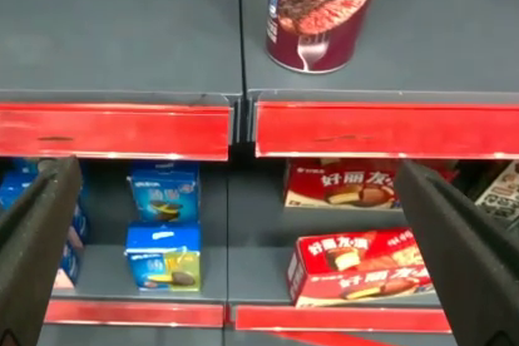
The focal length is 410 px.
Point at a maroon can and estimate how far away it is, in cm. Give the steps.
Location: (321, 9)
Edges: (269, 11), (364, 16)
Size in pixels = sqrt((364 - 269)^2 + (16 - 11)^2) = 95 px
True size ≈ 6.2 cm
Distance from the camera = focal length * true size / size in pixels = 410 * 6.2 / 95 = 26.8 cm
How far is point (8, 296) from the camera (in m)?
0.079
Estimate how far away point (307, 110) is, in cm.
28.1
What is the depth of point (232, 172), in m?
0.710
